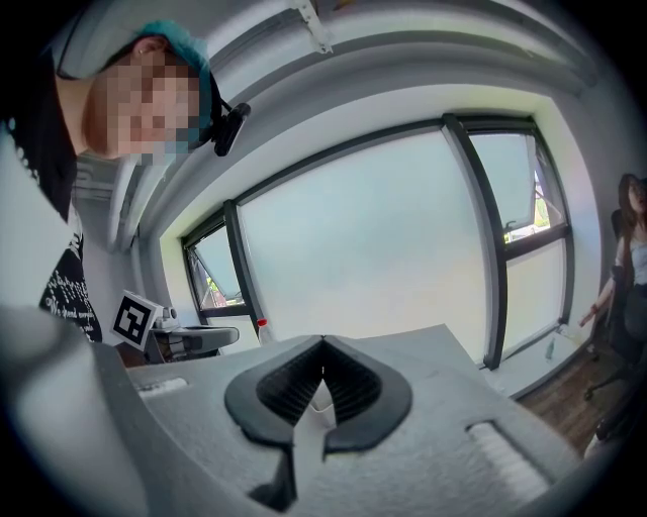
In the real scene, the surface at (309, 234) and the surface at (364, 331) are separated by 0.738 m, point to point.
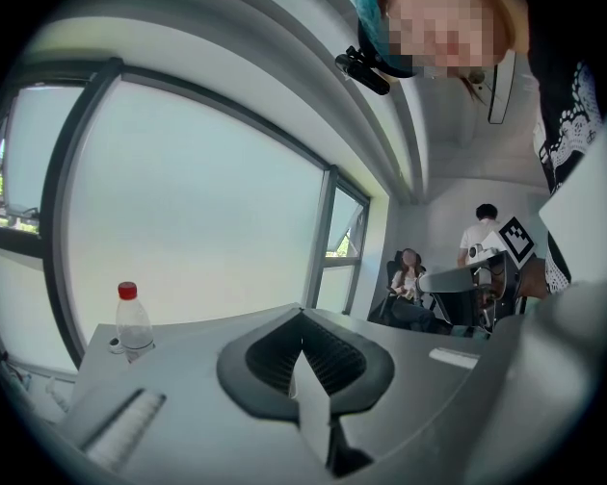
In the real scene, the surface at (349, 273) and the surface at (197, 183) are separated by 1.911 m, point to point.
